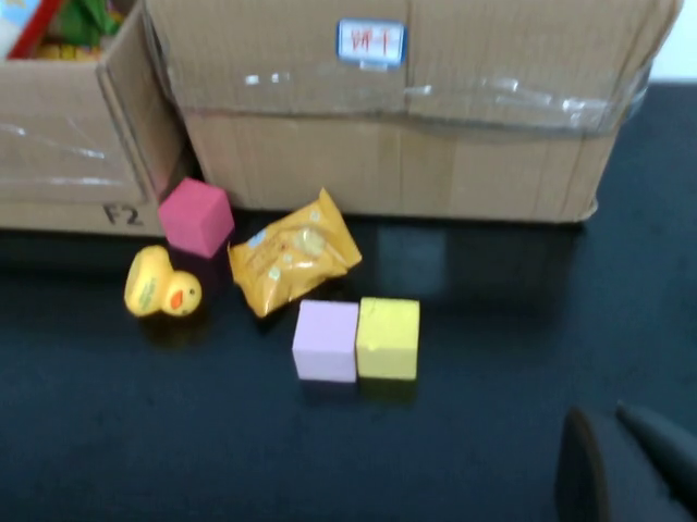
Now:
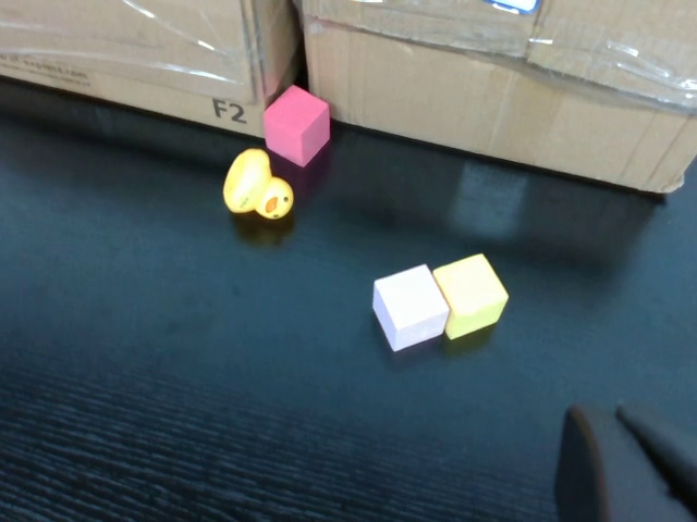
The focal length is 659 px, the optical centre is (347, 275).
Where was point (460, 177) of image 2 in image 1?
[376, 242]
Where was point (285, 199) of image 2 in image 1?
[192, 292]
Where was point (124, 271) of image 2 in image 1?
[22, 403]
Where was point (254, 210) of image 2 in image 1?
[159, 309]
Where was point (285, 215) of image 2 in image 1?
[196, 309]
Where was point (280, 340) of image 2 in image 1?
[203, 448]
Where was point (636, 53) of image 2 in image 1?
[512, 85]
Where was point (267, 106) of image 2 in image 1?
[160, 202]
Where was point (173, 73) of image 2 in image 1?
[57, 186]
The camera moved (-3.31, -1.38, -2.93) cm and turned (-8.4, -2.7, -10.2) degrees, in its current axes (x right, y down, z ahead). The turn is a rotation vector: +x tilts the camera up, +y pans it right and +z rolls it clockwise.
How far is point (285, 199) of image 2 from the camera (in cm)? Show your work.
Same point in image 1: (192, 292)
Lens distortion: small
Corrected for the turn = (192, 292) rotated by (8.4, 2.7, 10.2) degrees = (231, 171)
Shift in x = 231 - 285 = -54 px
Pixels from centre = 231 - 347 = -116 px
Depth = (focal length * move right - pixels from centre * move ahead) / shift = (659 * (-3.31) - (-116) * (-2.93)) / (-54) = (-2181.29 - 339.88) / (-54) = -2521.17 / (-54) = 46.7 cm
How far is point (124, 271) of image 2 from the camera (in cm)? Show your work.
Same point in image 1: (22, 403)
Lens distortion: small
Corrected for the turn = (22, 403) rotated by (8.4, 2.7, 10.2) degrees = (55, 249)
Shift in x = 55 - 124 = -69 px
Pixels from centre = 55 - 347 = -292 px
Depth = (focal length * move right - pixels from centre * move ahead) / shift = (659 * (-3.31) - (-292) * (-2.93)) / (-69) = (-2181.29 - 855.56) / (-69) = -3036.85 / (-69) = 44.0 cm
